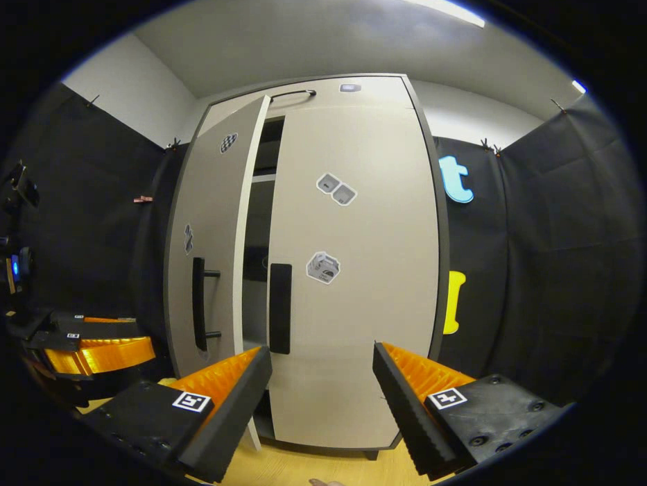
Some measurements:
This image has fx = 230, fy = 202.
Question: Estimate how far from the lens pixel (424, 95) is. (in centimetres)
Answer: Approximately 105.4 centimetres

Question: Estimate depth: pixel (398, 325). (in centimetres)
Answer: Approximately 27.9 centimetres

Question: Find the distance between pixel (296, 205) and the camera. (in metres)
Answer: Approximately 0.326 metres

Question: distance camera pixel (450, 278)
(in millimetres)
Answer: Approximately 842 millimetres

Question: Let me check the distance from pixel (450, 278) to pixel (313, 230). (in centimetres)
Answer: Approximately 79.7 centimetres

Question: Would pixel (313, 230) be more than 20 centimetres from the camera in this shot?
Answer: Yes

